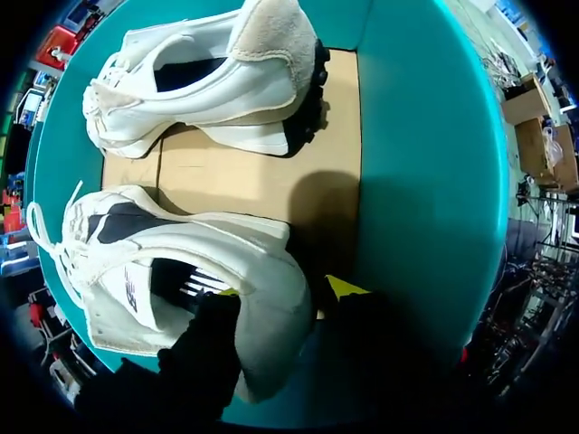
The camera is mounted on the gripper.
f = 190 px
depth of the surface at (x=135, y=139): 5.3 inches
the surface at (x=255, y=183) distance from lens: 6.5 inches
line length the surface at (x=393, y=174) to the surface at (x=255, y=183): 4.4 inches
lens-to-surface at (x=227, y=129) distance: 5.1 inches
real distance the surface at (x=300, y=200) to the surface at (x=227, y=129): 3.3 inches
